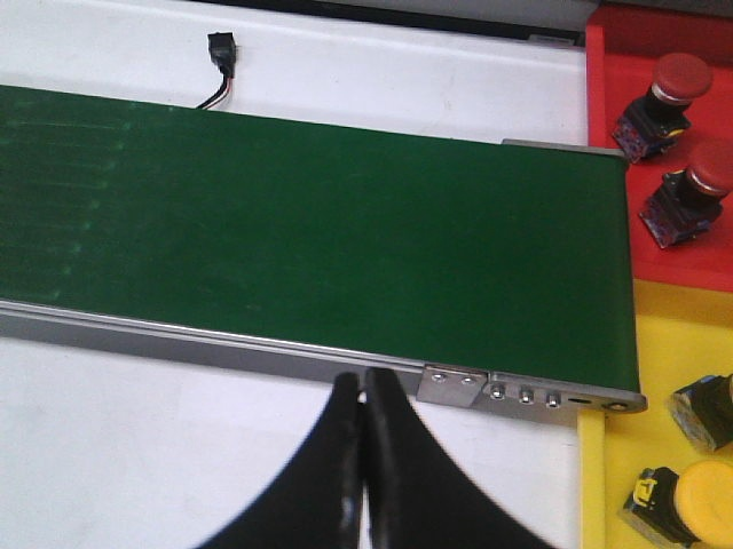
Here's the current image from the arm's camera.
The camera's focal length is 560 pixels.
### sideways and vertical correction to aim the gripper at the red mushroom-head button at <683, 74>? Give it in meters. Count right and down as positive.
[0.203, -0.055]

### Does the yellow tray at <683, 323> appear on the left or right relative to the tool tip?
right

### Please report the distance between the lens and the yellow button at <703, 492>. Give it in meters.
0.257

### Given the gripper's current pointing direction, how far ahead of the fingertips is the red mushroom-head button at <683, 74>? Give it in meters.
0.293

### What is the depth gap between the gripper fingertips and the yellow tray at <683, 323>, along the approach direction only? Give it in meters.
0.238

